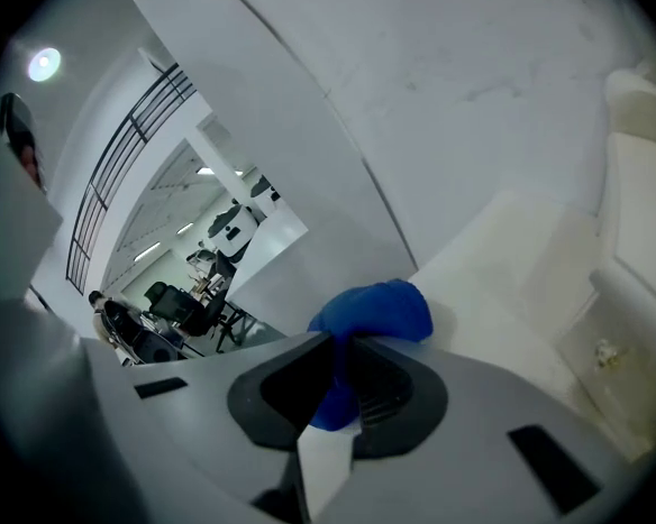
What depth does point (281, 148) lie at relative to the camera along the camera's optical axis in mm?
374

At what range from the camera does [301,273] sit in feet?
1.81

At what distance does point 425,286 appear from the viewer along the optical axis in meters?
0.14

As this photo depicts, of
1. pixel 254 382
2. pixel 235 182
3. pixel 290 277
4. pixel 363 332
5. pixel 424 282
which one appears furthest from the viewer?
pixel 235 182

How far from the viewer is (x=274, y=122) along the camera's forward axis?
339mm

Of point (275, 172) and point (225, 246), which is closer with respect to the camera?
point (275, 172)

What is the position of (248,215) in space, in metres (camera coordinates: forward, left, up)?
(1.827, 0.916, 0.520)

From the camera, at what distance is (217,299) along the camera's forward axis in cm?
189.1

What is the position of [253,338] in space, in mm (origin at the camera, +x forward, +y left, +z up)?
(1740, 830, -848)

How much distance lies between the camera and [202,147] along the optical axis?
1709 mm

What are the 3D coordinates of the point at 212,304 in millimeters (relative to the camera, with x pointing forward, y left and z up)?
(1847, 1398, -528)

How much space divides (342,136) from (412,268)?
57.2cm

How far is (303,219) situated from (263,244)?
0.34 m

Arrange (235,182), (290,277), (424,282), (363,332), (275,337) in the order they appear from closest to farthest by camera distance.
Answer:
(363,332)
(424,282)
(290,277)
(275,337)
(235,182)

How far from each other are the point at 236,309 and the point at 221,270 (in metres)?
0.65

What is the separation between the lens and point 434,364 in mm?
64

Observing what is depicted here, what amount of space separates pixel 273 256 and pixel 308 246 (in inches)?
4.46

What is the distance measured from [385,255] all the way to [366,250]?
3.42 inches

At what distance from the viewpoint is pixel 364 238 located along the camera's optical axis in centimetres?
55.2

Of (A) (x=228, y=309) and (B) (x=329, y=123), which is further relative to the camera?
(A) (x=228, y=309)

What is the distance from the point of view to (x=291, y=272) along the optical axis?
1.775 feet

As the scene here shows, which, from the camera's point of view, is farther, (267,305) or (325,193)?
(267,305)

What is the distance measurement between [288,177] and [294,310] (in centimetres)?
44.6
